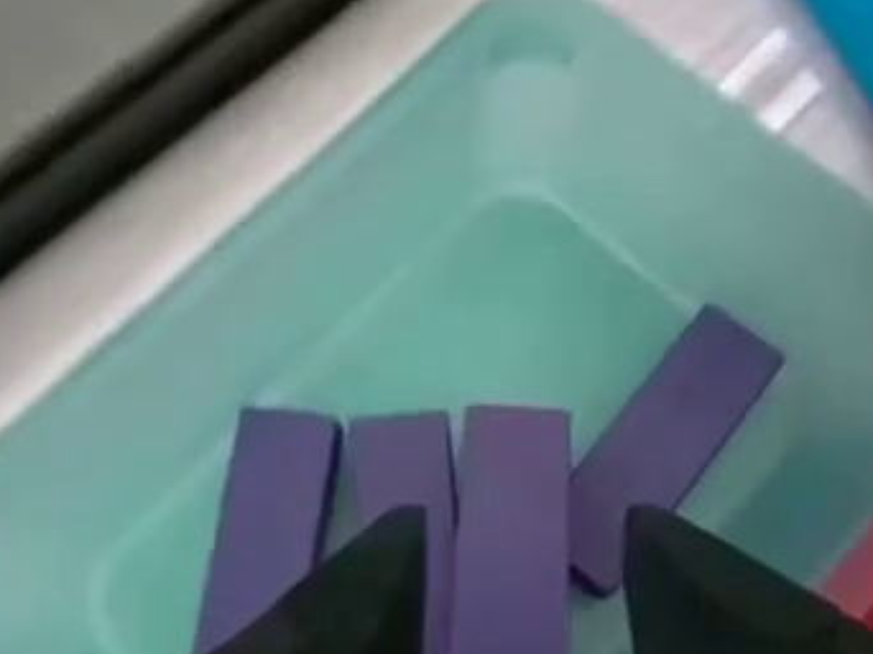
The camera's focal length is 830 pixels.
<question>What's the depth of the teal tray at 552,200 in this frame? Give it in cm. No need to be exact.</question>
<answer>roughly 23 centimetres</answer>
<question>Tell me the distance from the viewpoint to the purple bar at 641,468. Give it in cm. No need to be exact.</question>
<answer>roughly 20 centimetres</answer>
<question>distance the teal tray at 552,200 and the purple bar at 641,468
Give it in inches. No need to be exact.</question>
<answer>roughly 3 inches</answer>
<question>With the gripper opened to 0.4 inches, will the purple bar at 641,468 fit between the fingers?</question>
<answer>nope</answer>
